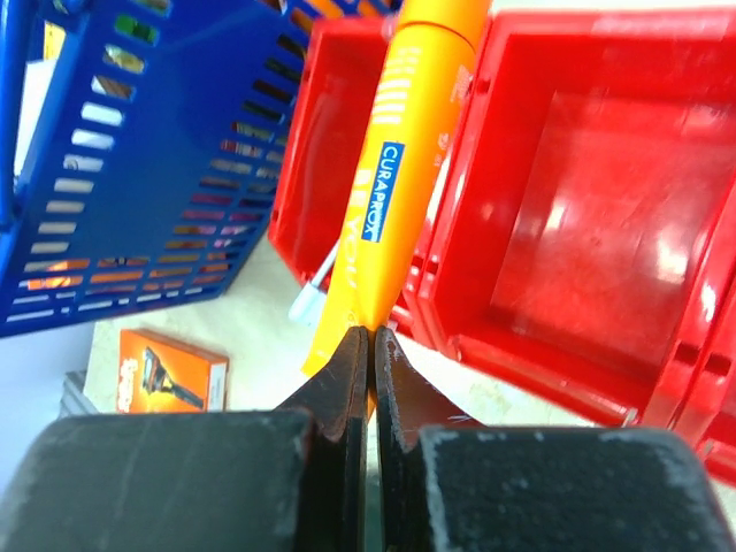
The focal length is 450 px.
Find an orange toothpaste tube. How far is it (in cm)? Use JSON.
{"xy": [430, 58], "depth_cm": 14.0}
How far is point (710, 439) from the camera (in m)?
0.187
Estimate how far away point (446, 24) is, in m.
0.139
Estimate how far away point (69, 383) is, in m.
0.665
